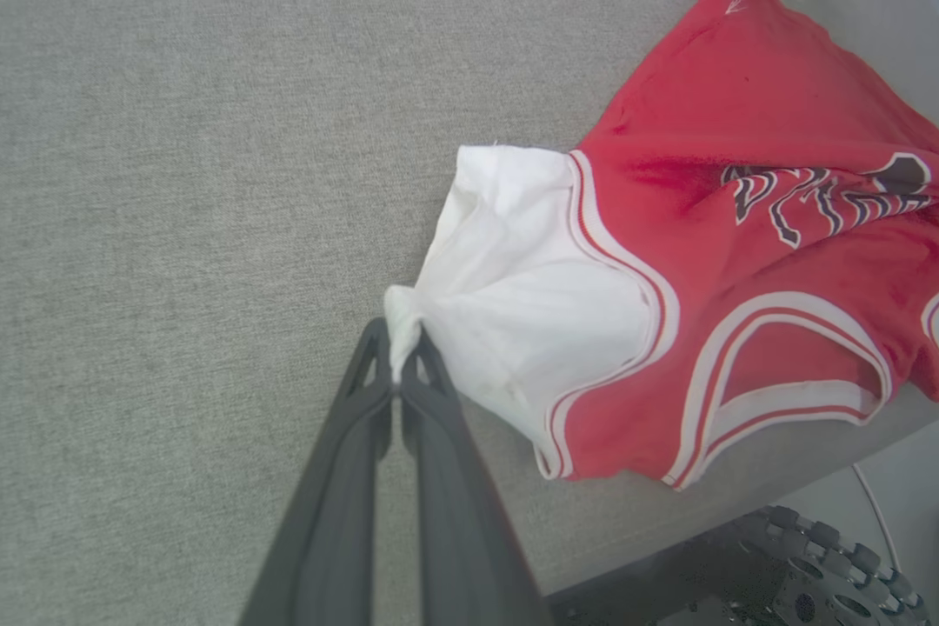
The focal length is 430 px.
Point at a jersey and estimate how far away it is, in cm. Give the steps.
Position in the image: (728, 114)
Endpoints: (620, 89), (739, 441)
Apparent span = √((739 - 620)² + (441 - 89)²) = 372 px
Physical span ≈ 19.3 cm
Depth = focal length · physical span / apparent span = 430 · 19.3 / 372 = 22.3 cm
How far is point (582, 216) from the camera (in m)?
0.19
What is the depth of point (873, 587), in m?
0.37
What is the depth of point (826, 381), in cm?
21.6
